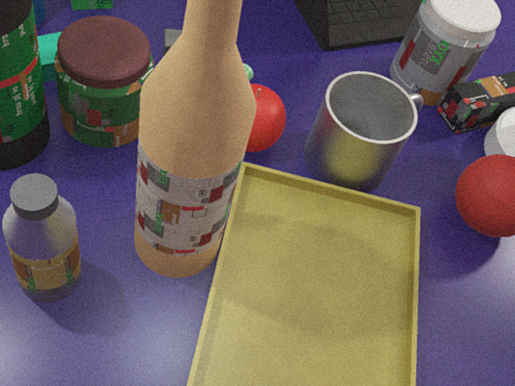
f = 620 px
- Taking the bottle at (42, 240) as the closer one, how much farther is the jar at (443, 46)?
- 211 millimeters
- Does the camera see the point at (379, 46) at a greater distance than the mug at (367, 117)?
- Yep
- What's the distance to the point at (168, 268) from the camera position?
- 522 millimeters
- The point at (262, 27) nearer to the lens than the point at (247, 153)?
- Nope
